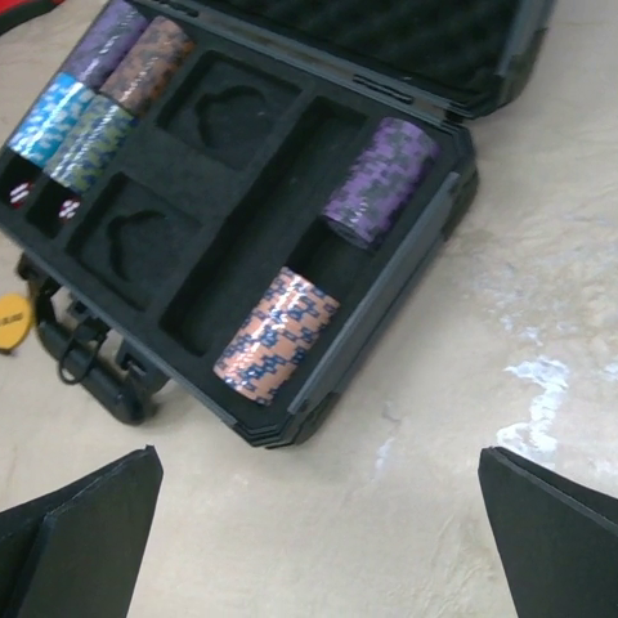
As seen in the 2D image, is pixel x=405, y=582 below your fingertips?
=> Yes.
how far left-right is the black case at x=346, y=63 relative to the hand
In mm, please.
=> The lateral shift required before the jaws line up with the black case at x=346, y=63 is 18 millimetres right.
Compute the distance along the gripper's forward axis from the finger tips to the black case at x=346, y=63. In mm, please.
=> Looking down the gripper's axis, the fingertips are behind the black case at x=346, y=63 by 275 millimetres.
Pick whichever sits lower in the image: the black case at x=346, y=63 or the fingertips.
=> In the image, the fingertips appear lower than the black case at x=346, y=63.
